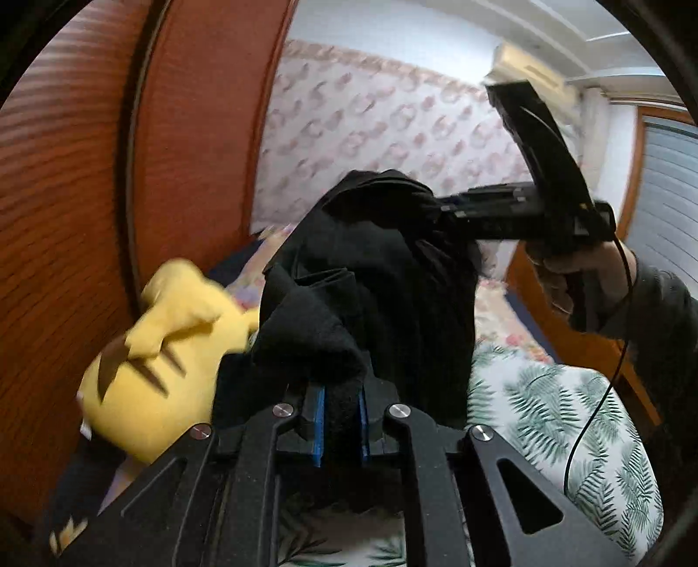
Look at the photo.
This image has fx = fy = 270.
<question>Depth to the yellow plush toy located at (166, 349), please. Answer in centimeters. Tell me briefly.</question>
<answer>The camera is separated from the yellow plush toy located at (166, 349) by 33.7 cm.</answer>
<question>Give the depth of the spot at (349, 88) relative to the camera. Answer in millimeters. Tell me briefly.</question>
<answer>Measured from the camera, the spot at (349, 88) is 1562 mm away.</answer>
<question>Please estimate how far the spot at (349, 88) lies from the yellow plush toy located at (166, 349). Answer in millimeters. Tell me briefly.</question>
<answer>The spot at (349, 88) and the yellow plush toy located at (166, 349) are 2032 mm apart.</answer>
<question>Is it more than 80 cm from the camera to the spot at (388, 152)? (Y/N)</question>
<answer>Y</answer>
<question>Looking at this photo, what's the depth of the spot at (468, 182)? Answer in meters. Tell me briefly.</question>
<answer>The camera is separated from the spot at (468, 182) by 1.858 m.</answer>
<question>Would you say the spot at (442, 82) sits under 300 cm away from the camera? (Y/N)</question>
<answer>Y</answer>
